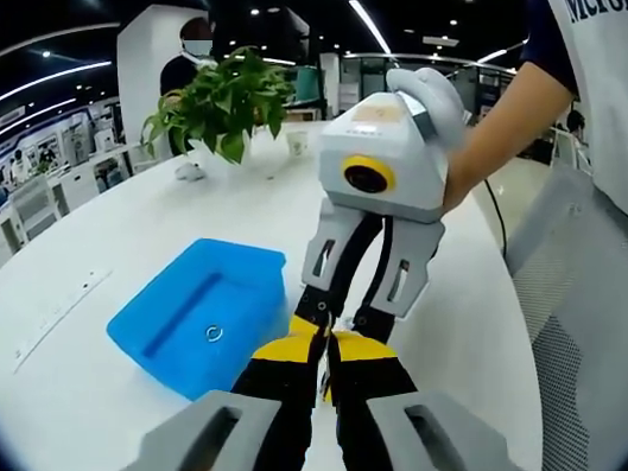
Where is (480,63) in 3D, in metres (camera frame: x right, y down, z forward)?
(3.765, -3.846, 3.699)

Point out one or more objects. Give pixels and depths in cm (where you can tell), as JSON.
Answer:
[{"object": "container", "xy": [198, 314], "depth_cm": 24.6}, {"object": "potted plant", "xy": [222, 101], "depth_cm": 43.8}, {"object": "numbered jersey", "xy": [626, 77]}]

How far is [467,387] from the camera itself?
0.496 ft

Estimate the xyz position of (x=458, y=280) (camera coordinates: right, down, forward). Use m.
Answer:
(0.173, 0.057, 0.262)

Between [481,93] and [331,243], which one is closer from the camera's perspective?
[331,243]

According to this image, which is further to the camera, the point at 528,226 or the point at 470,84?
the point at 470,84

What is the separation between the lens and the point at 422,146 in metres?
0.103

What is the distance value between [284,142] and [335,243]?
0.927 metres

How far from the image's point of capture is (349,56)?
15.278 feet

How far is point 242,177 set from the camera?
0.648 m

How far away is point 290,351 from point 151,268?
1.079 feet

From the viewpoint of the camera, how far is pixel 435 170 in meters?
0.111

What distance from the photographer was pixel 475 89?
3.936 meters

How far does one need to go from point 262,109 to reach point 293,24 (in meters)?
1.426

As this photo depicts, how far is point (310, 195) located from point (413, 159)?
407mm

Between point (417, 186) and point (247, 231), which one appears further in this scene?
point (247, 231)

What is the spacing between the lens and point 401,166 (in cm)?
10.9

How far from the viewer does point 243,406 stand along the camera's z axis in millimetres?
54
